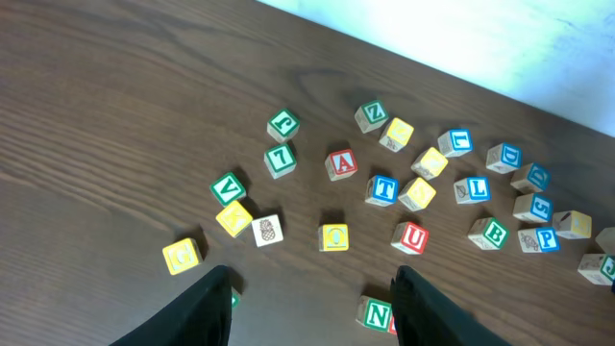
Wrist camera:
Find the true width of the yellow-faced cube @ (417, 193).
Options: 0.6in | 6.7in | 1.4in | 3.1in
1.4in
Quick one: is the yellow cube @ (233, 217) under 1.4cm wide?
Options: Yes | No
No
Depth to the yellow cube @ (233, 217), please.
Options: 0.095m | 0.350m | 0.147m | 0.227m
0.350m
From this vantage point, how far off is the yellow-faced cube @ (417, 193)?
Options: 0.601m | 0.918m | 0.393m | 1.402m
0.393m
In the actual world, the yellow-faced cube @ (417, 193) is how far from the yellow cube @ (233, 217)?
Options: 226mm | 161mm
226mm
